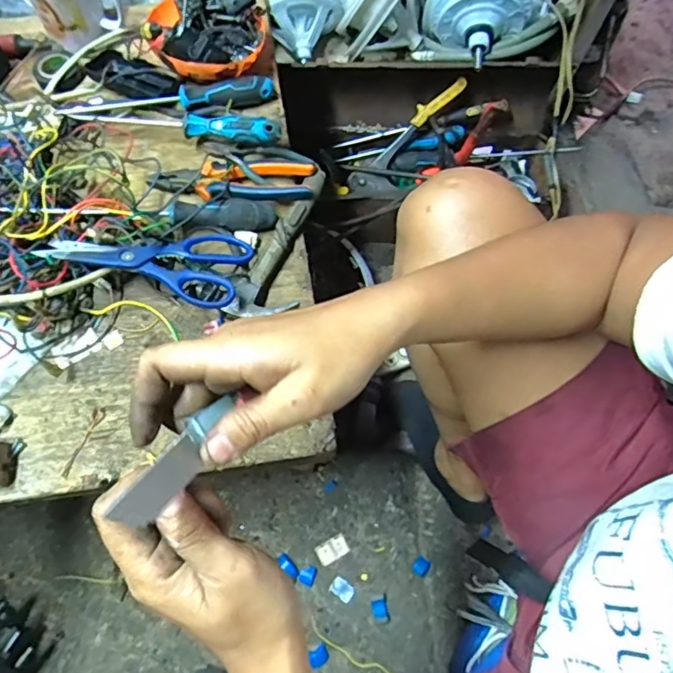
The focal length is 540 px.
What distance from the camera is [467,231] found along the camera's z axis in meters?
0.425

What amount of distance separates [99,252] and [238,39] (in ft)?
1.038

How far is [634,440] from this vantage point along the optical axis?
45.9 cm

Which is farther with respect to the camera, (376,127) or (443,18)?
(376,127)

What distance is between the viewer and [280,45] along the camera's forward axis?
0.869m

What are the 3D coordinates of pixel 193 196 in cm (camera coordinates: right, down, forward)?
(-16.5, -16.2, 60.6)

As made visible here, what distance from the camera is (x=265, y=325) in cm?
27.0

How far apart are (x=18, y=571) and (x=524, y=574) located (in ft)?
2.177

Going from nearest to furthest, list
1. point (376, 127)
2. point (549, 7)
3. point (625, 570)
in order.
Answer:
1. point (625, 570)
2. point (549, 7)
3. point (376, 127)

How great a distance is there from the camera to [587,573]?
320 millimetres

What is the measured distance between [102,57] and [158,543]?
0.643 meters

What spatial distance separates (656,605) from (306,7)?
85.5 cm

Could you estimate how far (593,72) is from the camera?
39.94 inches

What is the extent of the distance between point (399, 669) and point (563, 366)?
509mm

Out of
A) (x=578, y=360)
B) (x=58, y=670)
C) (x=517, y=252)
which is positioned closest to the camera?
(x=517, y=252)

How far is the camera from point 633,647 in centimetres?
29.2

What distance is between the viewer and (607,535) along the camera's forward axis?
315 millimetres

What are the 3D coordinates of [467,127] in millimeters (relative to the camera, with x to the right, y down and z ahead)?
(221, -358, 915)

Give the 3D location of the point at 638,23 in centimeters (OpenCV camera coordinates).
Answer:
(70.3, -73.4, 125.9)

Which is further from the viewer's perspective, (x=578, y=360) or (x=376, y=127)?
(x=376, y=127)

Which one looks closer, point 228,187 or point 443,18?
point 228,187

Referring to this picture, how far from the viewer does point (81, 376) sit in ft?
1.724

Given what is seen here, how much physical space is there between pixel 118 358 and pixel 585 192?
35.75 inches
